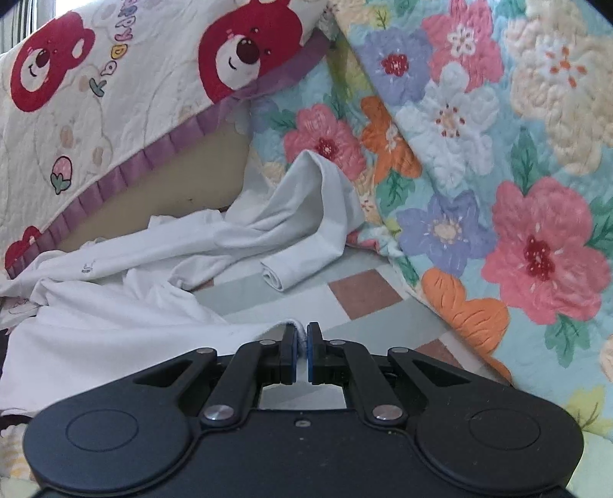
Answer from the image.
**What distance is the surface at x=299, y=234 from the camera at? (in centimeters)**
41.0 cm.

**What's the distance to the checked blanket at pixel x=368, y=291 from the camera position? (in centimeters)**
32.8 cm.

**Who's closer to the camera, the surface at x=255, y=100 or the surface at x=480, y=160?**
The surface at x=480, y=160.

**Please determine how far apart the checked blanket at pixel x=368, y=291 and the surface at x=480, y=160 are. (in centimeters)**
21.0 cm.

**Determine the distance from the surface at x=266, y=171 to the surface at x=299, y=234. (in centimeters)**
17.2 cm.

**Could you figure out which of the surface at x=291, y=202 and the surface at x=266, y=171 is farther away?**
The surface at x=266, y=171.

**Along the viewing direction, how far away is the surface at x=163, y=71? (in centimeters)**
37.3 cm.

